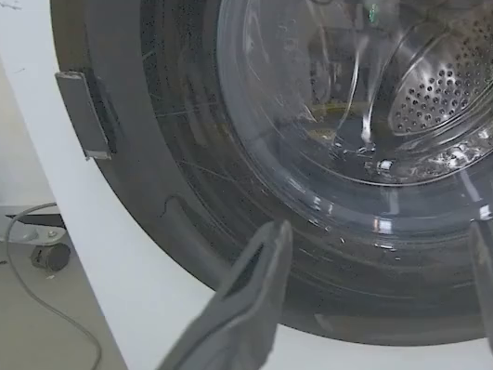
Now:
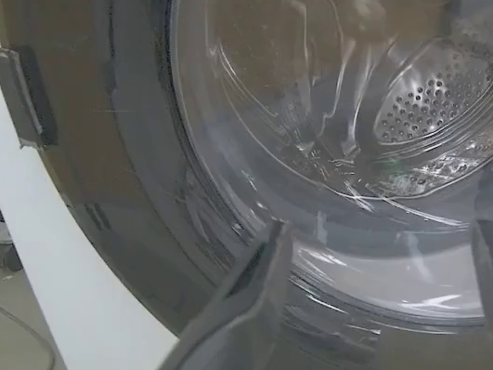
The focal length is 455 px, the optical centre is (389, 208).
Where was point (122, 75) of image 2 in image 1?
[167, 88]
